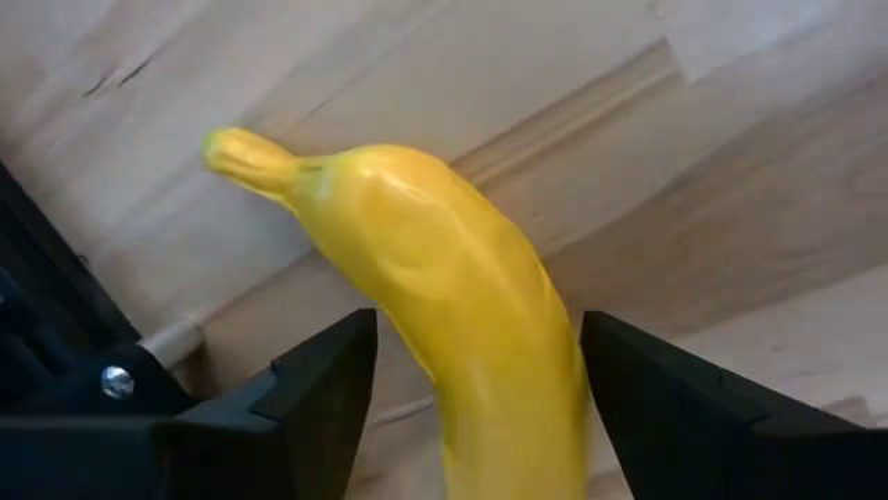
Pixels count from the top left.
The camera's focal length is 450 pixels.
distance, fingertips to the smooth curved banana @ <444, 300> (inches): 0.8
